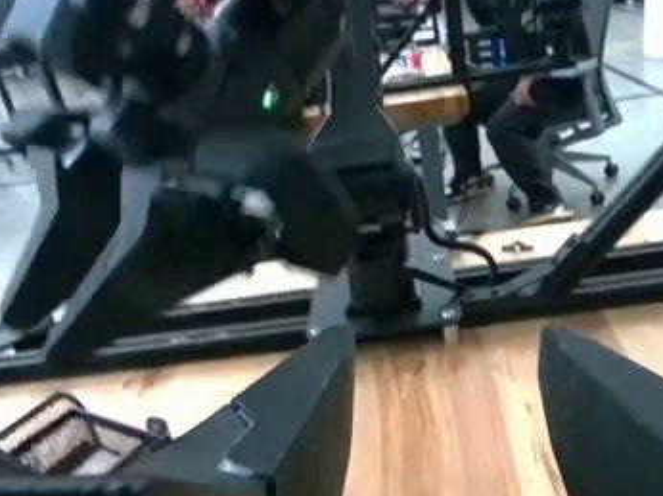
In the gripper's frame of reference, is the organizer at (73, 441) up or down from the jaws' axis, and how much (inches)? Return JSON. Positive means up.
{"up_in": -7.6}
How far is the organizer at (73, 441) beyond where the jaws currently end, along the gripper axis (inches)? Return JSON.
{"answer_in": 9.1}
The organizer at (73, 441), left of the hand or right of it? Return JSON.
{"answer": "left"}
